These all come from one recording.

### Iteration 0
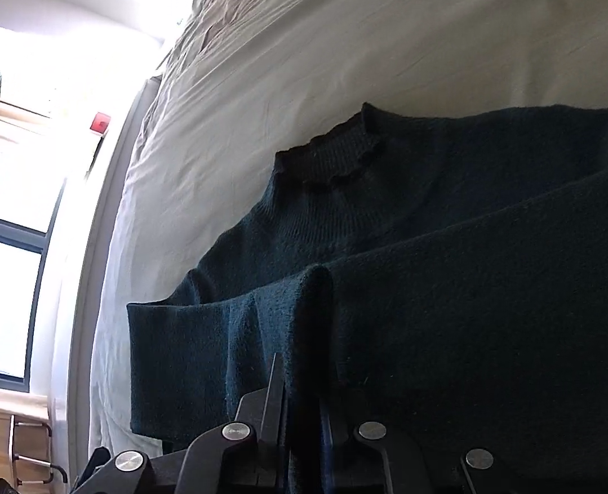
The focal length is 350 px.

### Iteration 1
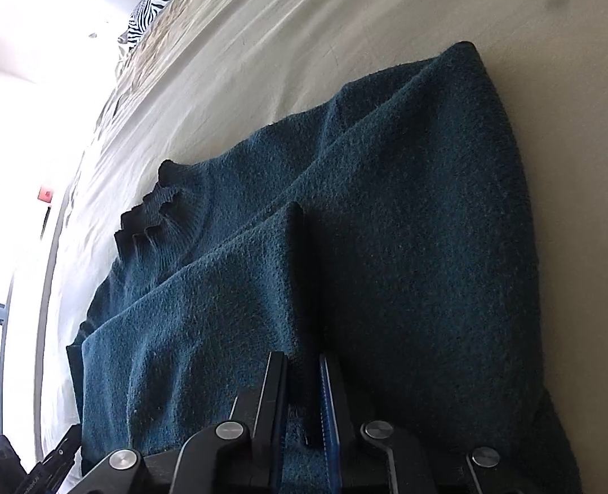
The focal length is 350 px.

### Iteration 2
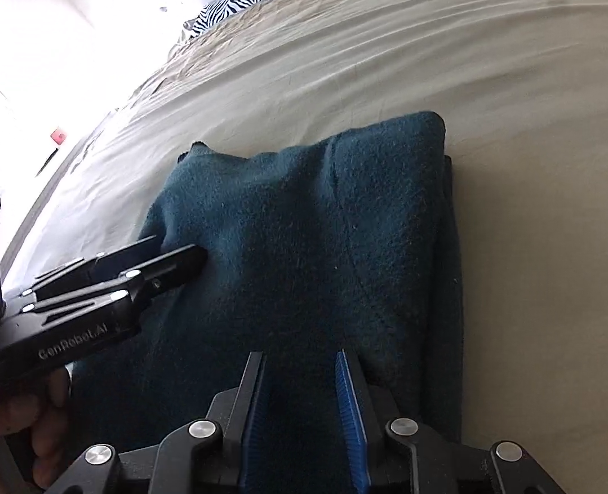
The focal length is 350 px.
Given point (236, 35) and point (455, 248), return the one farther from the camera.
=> point (236, 35)
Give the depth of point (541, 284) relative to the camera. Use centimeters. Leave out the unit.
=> 13.9
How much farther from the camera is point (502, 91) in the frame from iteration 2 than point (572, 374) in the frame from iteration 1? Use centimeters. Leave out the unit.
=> 14.2
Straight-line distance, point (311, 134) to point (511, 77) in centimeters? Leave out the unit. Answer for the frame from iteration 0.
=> 18.5
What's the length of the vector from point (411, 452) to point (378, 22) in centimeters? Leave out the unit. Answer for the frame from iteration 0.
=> 37.2
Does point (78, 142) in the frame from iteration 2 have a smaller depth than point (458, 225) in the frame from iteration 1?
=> no
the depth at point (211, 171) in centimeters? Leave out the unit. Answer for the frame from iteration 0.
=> 44.4
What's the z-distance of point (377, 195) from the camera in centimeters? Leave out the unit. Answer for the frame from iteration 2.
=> 16.8
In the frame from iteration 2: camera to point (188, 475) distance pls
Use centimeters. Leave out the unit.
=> 5.8
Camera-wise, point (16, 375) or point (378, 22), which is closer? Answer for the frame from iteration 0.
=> point (378, 22)
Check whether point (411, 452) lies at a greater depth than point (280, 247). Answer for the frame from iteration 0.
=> no
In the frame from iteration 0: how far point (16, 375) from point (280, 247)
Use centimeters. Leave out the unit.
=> 246.4
